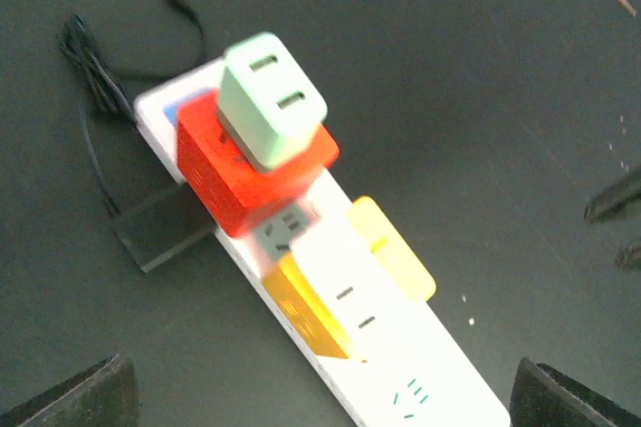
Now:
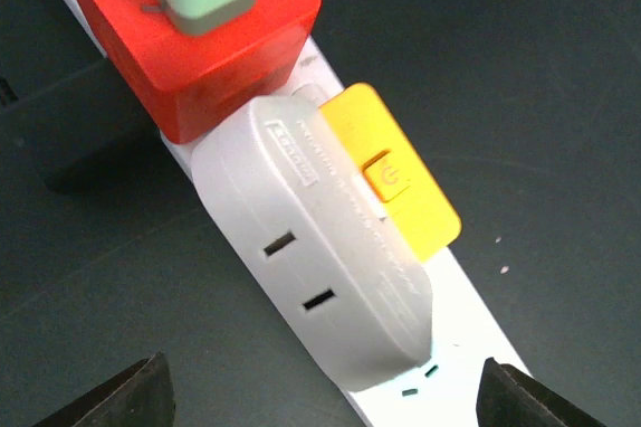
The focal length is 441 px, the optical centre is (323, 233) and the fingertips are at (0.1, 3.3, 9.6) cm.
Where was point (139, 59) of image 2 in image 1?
[231, 188]
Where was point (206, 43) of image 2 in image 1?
[272, 178]
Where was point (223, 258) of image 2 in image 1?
[263, 321]
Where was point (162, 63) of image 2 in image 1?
[246, 190]
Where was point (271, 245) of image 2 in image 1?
[340, 294]
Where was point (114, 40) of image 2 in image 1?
[209, 176]
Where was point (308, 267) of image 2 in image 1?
[361, 304]
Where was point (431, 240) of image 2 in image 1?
[417, 296]
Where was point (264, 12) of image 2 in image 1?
[304, 158]
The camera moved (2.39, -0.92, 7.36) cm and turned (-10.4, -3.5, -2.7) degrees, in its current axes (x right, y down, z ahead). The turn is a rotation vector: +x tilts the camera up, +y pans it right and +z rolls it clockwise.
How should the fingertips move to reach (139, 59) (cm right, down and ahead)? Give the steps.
In image 1: (231, 188)
Lens distortion: small
Corrected for the turn = (231, 188) rotated by (10.4, 3.5, 2.7) degrees = (260, 102)
Parallax in x = 260 - 139 = 121 px
Pixels from centre = 260 - 323 = -63 px
Depth = (focal length · move right - pixels from centre · move ahead) / parallax = (441 · 2.39 - (-63) · 7.36) / 121 = (1053.99 - (-463.68)) / 121 = 1517.67 / 121 = 12.5 cm
Right of the camera = (x - centre x) · depth / focal length = (139 - 323) · 12.5 / 441 = -5.2 cm
Down from the camera = (y - centre y) · depth / focal length = (59 - 233) · 12.5 / 441 = -4.9 cm
Offset = (right, down, depth) - fingertips = (-5.2, -4.9, 12.5) - (0.1, 3.3, 9.6) = (-5.3, -8.2, 2.9) cm
Is that point where the fingertips would close? no
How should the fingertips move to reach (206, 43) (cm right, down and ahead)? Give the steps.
In image 1: (272, 178)
Lens distortion: small
Corrected for the turn = (272, 178) rotated by (10.4, 3.5, 2.7) degrees = (302, 93)
Parallax in x = 302 - 206 = 96 px
Pixels from centre = 302 - 323 = -21 px
Depth = (focal length · move right - pixels from centre · move ahead) / parallax = (441 · 2.39 - (-21) · 7.36) / 96 = (1053.99 - (-154.56)) / 96 = 1208.55 / 96 = 12.6 cm
Right of the camera = (x - centre x) · depth / focal length = (206 - 323) · 12.6 / 441 = -3.3 cm
Down from the camera = (y - centre y) · depth / focal length = (43 - 233) · 12.6 / 441 = -5.4 cm
Offset = (right, down, depth) - fingertips = (-3.3, -5.4, 12.6) - (0.1, 3.3, 9.6) = (-3.4, -8.7, 3.0) cm
Is that point where the fingertips would close? no
